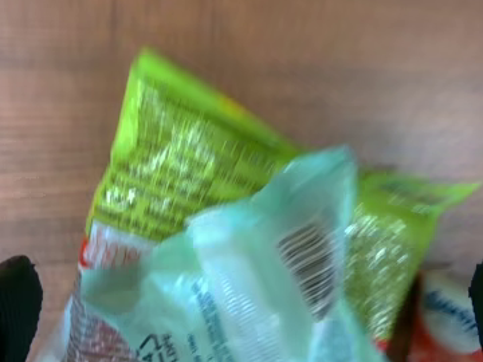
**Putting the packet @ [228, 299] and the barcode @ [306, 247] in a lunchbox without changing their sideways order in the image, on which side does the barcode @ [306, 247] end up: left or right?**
right

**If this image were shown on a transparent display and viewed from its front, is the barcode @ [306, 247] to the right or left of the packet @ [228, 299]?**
right

